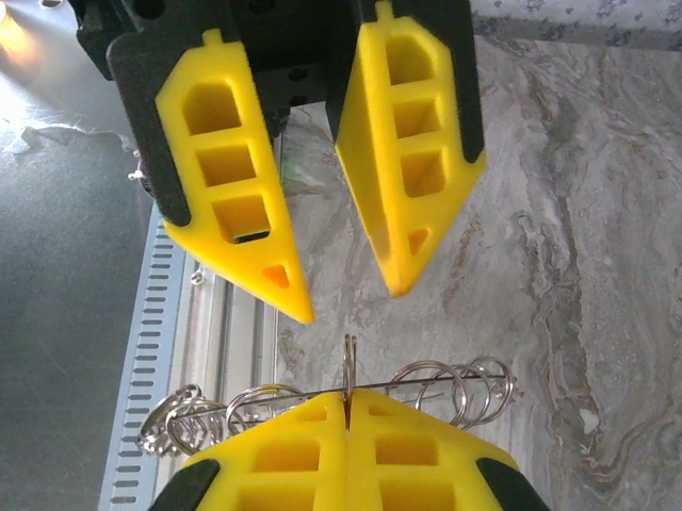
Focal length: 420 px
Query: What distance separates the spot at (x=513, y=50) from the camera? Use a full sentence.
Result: In camera coordinates, the spot at (x=513, y=50) has a depth of 23.4 inches.
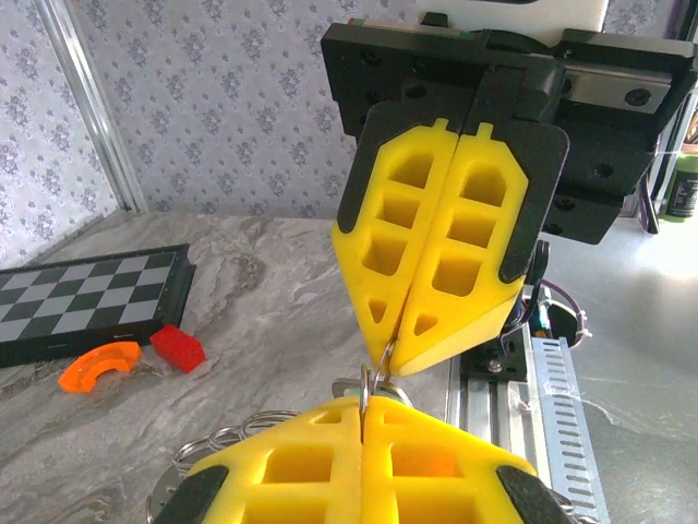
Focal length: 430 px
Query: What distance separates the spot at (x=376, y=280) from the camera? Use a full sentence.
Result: In camera coordinates, the spot at (x=376, y=280) has a depth of 4.4 inches.
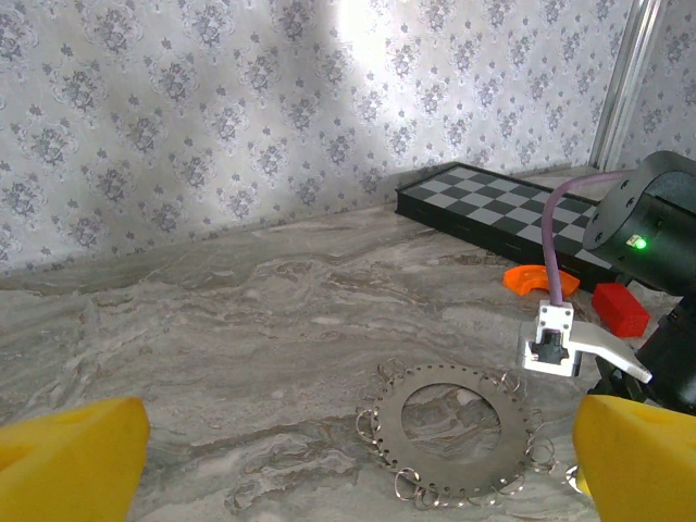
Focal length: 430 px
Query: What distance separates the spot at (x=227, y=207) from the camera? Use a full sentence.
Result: In camera coordinates, the spot at (x=227, y=207) has a depth of 27.2 inches.
